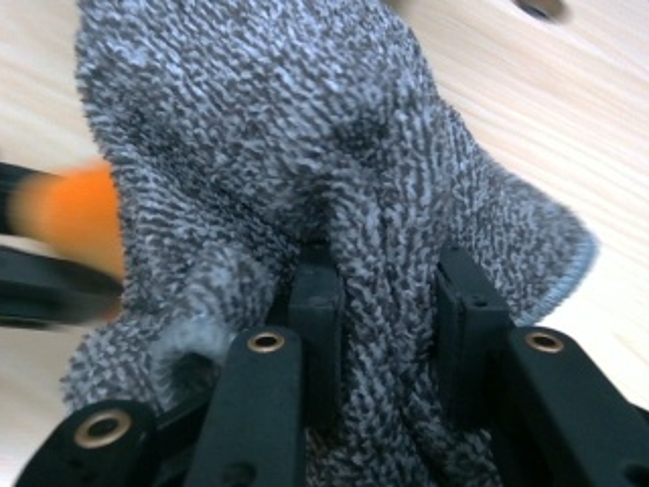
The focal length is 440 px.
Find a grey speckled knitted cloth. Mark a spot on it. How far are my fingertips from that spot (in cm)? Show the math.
Where the fingertips would meet: pixel (376, 277), depth: about 11.2 cm
Grey speckled knitted cloth: pixel (280, 136), depth: about 8.2 cm
Ahead = object depth - fingertip depth = 8.2 - 11.2 = -3.0 cm
Right of the fingertips: about -2.0 cm
Down from the fingertips: about -2.8 cm
Distance = sqrt(ahead^2 + right^2 + down^2) = sqrt((-3.0)^2 + (-2.0)^2 + (-2.8)^2) = 4.6 cm
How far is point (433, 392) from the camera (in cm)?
8.4
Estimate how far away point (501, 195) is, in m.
0.113
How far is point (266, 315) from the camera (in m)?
0.089
